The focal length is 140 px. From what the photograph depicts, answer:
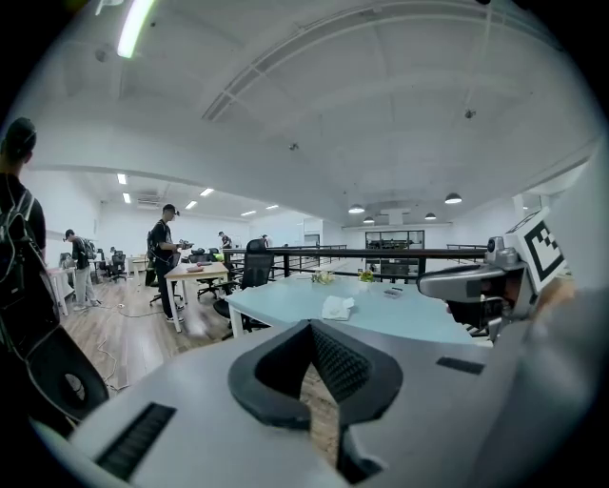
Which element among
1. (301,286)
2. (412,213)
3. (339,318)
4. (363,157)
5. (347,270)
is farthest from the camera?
(347,270)

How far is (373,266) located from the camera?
289.23 inches

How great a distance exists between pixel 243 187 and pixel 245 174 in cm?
26.7

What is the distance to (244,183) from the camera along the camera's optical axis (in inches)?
104.72

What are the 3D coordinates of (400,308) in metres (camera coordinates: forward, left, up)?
(0.592, -0.451, -0.298)

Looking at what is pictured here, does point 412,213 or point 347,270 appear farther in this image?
point 347,270

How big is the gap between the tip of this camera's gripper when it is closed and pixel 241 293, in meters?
0.916

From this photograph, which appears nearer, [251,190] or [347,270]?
[251,190]

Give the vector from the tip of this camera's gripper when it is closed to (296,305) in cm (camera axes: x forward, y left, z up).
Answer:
(59.8, 6.1, -25.0)

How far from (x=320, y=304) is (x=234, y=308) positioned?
0.502 m

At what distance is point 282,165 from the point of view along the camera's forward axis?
3326mm

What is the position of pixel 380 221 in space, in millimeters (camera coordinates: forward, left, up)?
(6110, -3360, 1148)

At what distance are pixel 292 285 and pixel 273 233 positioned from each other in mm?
4939

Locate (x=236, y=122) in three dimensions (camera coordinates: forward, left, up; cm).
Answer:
(218.3, 141.0, 249.8)

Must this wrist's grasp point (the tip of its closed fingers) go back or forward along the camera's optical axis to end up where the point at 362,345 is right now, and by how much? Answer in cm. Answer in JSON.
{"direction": "back", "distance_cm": 5.0}

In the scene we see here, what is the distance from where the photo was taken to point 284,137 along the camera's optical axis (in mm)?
2726

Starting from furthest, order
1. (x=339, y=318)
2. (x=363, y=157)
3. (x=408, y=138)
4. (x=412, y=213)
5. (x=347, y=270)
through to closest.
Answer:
(x=347, y=270)
(x=412, y=213)
(x=363, y=157)
(x=408, y=138)
(x=339, y=318)

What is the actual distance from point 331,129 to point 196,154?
2.586 meters

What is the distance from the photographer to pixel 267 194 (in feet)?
10.489

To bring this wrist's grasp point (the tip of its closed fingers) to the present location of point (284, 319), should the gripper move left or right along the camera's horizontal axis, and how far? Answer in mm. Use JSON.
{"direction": "left", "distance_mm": 102}

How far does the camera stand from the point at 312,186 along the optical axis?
4.407 metres

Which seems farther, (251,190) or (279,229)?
(279,229)

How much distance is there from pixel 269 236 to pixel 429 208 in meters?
6.731

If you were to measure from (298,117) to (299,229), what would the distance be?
3887 mm

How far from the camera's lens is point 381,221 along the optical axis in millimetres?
6085

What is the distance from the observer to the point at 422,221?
5.154m

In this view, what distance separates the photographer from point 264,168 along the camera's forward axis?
9.699 ft
